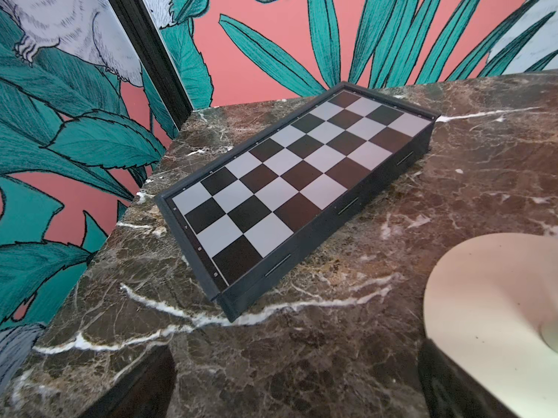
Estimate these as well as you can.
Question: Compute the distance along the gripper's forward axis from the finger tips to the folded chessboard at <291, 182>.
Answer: That'd be 14.1 cm.

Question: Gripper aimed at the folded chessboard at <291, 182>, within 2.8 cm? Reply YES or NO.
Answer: YES

